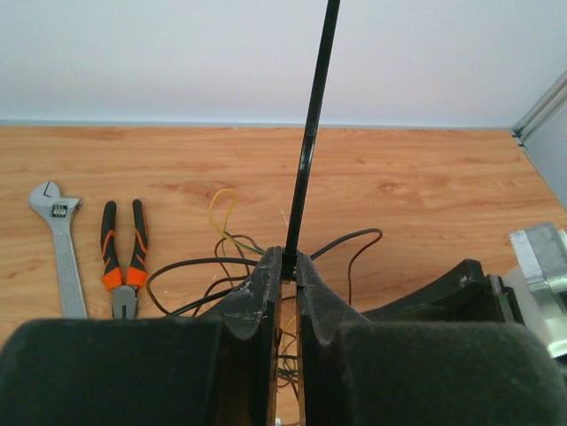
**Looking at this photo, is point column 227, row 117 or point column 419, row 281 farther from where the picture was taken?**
Point column 227, row 117 is more distant.

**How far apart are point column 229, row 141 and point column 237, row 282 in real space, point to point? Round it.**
Roughly 27 cm in a straight line.

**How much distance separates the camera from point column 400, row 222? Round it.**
It's roughly 58 cm from the lens.

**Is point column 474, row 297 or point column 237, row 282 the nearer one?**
Pretty sure it's point column 474, row 297.

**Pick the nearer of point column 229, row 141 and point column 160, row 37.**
That's point column 160, row 37.

